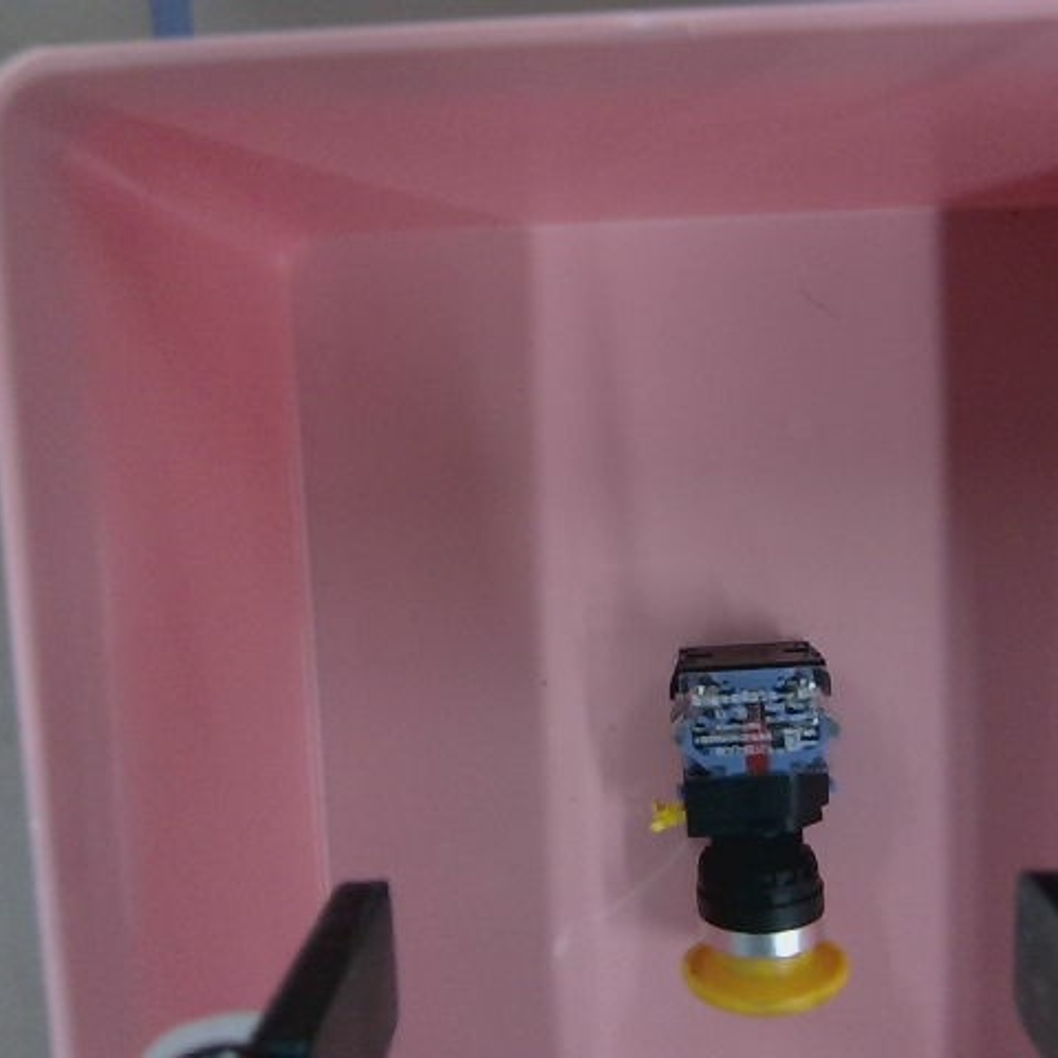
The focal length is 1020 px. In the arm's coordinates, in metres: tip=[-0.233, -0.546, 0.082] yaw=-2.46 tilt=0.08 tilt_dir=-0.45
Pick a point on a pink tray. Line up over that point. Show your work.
Pink tray: at (23, 549)
Spot straight below the gripper: (689, 798)
Gap right in the picture ≈ -0.103 m
Gap up in the picture ≈ 0.058 m
Picture right, in the arm's axes = (cos(yaw), sin(yaw)) = (cos(-2.46), sin(-2.46)) = (-0.777, -0.630)
Picture up, in the arm's axes = (-sin(yaw), cos(yaw)) = (0.630, -0.777)
Move = gap right × picture right + gap up × picture up = -0.103 × (-0.777, -0.630) + 0.058 × (0.630, -0.777) = (0.117, 0.020) m
Goal = tip + move = (-0.233, -0.546) + (0.117, 0.020) = (-0.116, -0.526) m
Distance to move = √(0.117² + 0.020²) = 0.119 m
Lined up before moving (within 0.02 m)? 0.119 ≥ 0.02, so no
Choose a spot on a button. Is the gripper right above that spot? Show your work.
Button: at (759, 827)
Spot straight below the gripper: (689, 798)
Gap right in the picture ≈ 0.014 m
Gap up in the picture ≈ -0.006 m
Picture right, in the arm's axes = (cos(yaw), sin(yaw)) = (cos(-2.46), sin(-2.46)) = (-0.777, -0.630)
Picture up, in the arm's axes = (-sin(yaw), cos(yaw)) = (0.630, -0.777)
Move = gap right × picture right + gap up × picture up = 0.014 × (-0.777, -0.630) + (-0.006) × (0.630, -0.777) = (-0.015, -0.004) m
Goal = tip + move = (-0.233, -0.546) + (-0.015, -0.004) = (-0.248, -0.550) m
Distance to move = √((-0.015)² + (-0.004)²) = 0.016 m
Lined up (within 0.02 m)? 0.016 < 0.02, so yes
